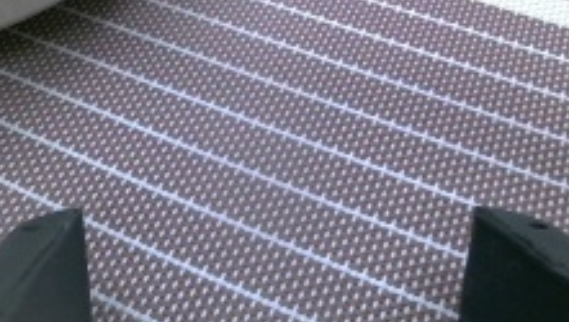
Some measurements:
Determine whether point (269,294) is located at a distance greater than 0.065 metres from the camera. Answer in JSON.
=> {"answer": true}
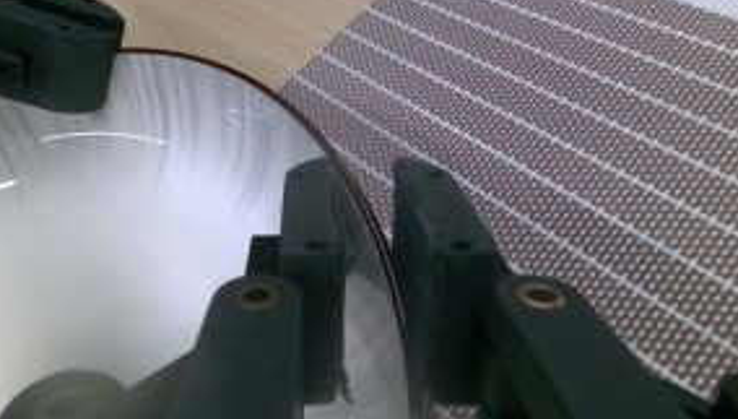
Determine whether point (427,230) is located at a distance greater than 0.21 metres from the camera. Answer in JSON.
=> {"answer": false}
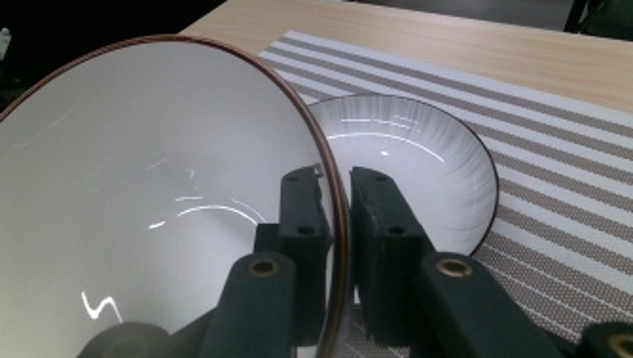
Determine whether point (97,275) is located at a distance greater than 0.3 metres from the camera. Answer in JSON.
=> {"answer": false}
